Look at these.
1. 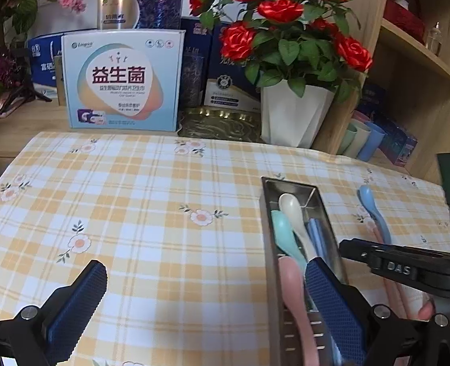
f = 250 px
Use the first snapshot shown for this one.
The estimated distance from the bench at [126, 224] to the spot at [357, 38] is 55.1 cm.
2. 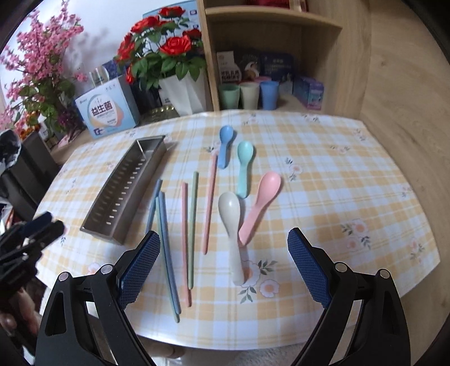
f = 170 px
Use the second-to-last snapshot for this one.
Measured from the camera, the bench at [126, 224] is 30.1 cm away.
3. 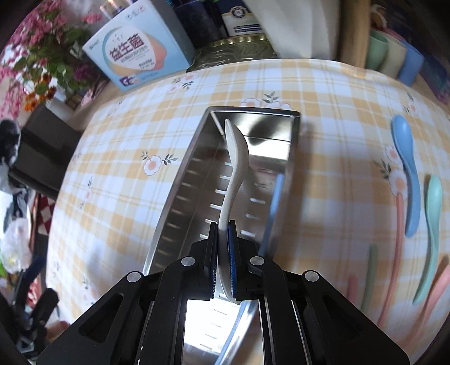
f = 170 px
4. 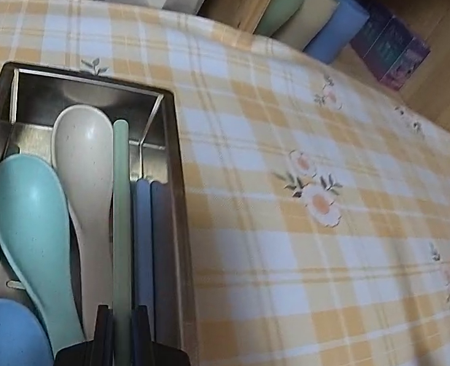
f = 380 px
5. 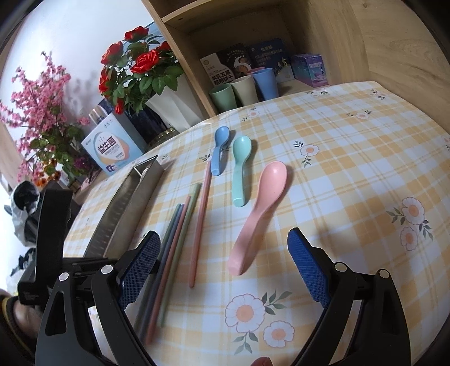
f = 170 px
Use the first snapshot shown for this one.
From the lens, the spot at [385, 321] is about 6.0 cm away.
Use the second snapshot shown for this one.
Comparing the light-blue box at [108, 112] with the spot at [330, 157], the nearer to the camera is the spot at [330, 157].
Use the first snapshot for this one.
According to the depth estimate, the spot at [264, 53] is 38.0 cm from the camera.
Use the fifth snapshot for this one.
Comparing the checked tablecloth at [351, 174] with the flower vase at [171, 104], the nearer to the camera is the checked tablecloth.
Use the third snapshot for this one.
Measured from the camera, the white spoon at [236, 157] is 12.6 cm away.
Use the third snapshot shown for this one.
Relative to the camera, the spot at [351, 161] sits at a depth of 14.4 cm.
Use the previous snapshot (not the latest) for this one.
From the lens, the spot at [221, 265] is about 20.6 cm away.
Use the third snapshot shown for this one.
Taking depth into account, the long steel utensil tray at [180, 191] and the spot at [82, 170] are 31.9 cm apart.
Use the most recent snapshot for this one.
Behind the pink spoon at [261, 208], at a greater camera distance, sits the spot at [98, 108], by 41.8 cm.
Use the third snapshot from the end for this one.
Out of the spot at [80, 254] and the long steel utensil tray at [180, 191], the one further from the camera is the spot at [80, 254].
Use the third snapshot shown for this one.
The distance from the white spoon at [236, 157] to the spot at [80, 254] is 31.1 cm.
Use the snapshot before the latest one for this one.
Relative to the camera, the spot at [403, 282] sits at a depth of 28.4 cm.
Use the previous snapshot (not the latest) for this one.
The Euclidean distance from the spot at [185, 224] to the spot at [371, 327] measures 16.4 cm.
